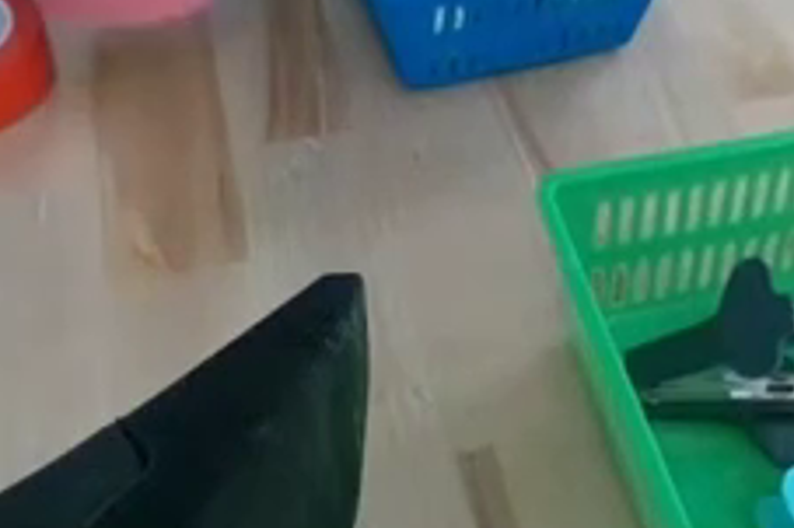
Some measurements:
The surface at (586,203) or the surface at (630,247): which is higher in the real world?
the surface at (586,203)
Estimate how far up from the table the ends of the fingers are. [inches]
approximately 7.6 inches
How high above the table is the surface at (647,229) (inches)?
approximately 1.4 inches
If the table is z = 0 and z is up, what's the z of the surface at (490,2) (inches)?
approximately 1.6 inches
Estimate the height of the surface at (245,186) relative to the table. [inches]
approximately 0.0 inches
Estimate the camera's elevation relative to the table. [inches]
approximately 11.1 inches
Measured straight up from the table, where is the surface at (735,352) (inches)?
approximately 1.5 inches
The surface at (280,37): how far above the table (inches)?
approximately 0.0 inches
